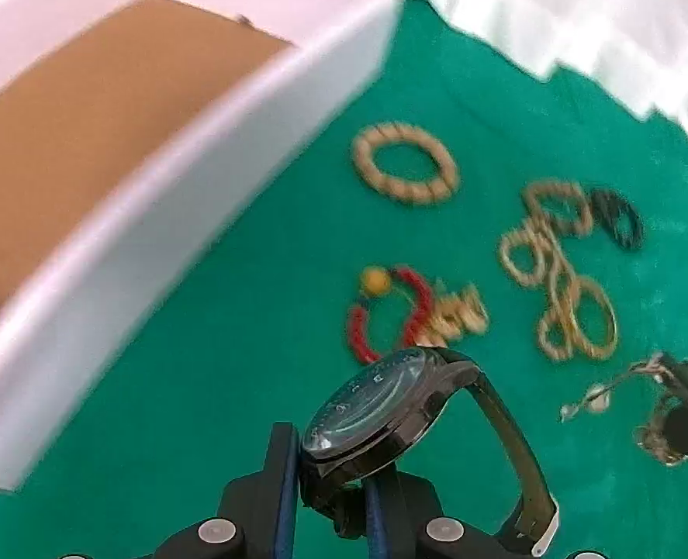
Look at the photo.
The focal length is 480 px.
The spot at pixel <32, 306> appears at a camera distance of 7 in.
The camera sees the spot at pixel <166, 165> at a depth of 9 in.
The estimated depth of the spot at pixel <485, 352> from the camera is 13 in.
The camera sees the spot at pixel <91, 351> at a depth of 10 in.
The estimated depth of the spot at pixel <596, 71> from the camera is 23 in.
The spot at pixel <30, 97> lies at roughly 14 in from the camera.
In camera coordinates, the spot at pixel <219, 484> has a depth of 10 in.
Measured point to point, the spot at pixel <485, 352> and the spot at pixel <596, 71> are 20 in apart.
